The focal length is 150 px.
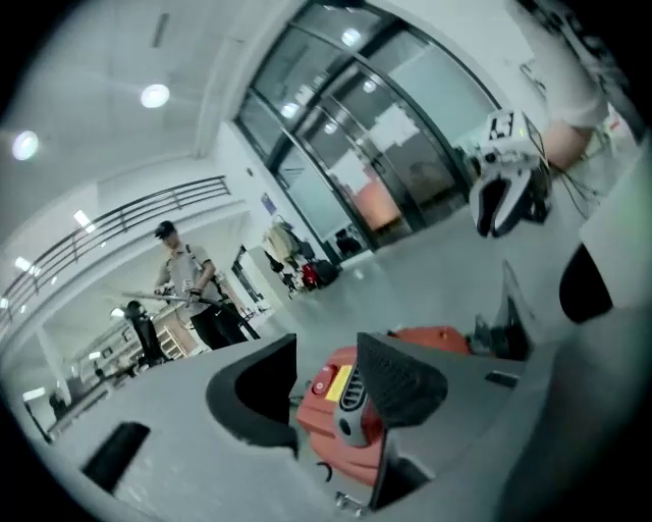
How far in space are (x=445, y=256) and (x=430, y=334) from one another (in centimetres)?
124.4

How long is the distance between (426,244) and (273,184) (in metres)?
2.958

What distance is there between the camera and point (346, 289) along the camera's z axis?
6.206 ft

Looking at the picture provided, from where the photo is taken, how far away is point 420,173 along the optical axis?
170.1 cm

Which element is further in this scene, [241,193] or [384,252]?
[241,193]

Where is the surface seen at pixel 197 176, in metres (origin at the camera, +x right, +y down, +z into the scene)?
(-3.361, -2.173, 3.030)

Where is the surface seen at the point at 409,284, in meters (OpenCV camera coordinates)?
(0.646, 0.196, 1.098)

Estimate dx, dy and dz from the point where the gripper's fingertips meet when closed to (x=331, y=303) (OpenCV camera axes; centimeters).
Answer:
(6.2, 45.8, 165.1)

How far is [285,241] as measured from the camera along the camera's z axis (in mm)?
2646

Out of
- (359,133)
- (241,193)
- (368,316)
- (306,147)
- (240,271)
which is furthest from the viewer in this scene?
(240,271)

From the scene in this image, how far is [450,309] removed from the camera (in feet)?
2.076

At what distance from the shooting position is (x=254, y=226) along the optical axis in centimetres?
375.2

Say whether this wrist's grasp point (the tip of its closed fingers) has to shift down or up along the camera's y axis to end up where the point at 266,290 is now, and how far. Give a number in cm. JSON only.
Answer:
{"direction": "down", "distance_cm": 75.9}

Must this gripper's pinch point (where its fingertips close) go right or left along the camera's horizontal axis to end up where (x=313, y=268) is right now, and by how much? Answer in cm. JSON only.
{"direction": "left", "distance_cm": 22.9}

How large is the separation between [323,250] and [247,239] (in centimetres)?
261.2

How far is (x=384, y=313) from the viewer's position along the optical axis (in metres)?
0.977

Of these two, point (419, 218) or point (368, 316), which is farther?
point (419, 218)

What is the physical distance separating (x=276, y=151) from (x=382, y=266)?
2.894 m

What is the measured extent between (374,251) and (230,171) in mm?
3950

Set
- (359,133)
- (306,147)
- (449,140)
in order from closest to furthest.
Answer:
1. (449,140)
2. (359,133)
3. (306,147)

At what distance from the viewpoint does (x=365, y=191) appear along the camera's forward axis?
2.232m

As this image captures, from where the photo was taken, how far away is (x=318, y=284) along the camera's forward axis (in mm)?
2716

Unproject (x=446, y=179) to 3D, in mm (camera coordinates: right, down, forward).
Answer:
(1563, -1033, 1548)

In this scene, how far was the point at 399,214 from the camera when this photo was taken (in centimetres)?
212.1

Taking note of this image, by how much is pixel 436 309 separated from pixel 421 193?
5.816 feet

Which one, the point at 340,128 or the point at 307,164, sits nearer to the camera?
the point at 340,128

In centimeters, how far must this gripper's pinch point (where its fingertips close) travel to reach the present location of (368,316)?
107.4
